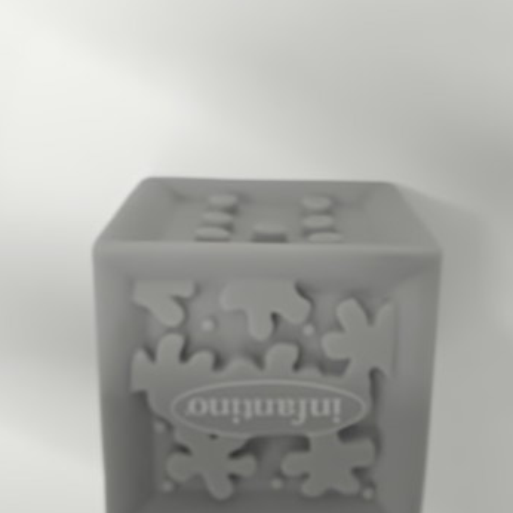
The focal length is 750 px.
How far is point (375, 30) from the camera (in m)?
0.16
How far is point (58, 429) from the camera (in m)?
0.19
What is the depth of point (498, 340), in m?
0.18
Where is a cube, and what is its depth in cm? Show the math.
Location: (267, 307)
Opposite edges: (100, 355), (432, 362)
Size in pixels = √((432 − 100)² + (362 − 355)²) = 332 px
Real size ≈ 5.5 cm
Depth = focal length × real size / size in pixels = 750 × 5.5 / 332 = 12.4 cm
